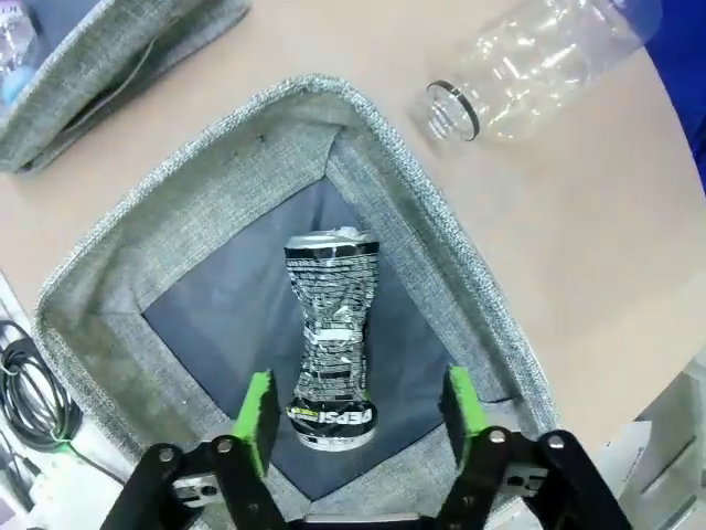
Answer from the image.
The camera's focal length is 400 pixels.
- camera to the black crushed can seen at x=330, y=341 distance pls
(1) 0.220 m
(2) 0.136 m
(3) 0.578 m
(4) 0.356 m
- 1
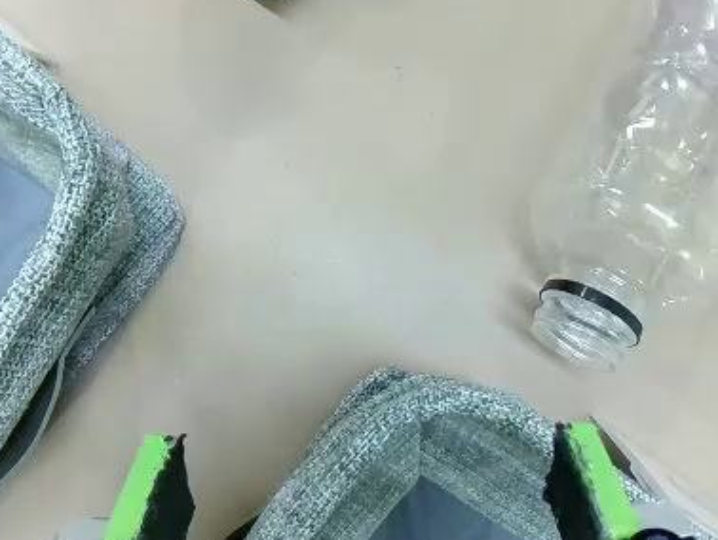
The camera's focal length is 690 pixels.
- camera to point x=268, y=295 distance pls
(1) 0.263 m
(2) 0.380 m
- 1
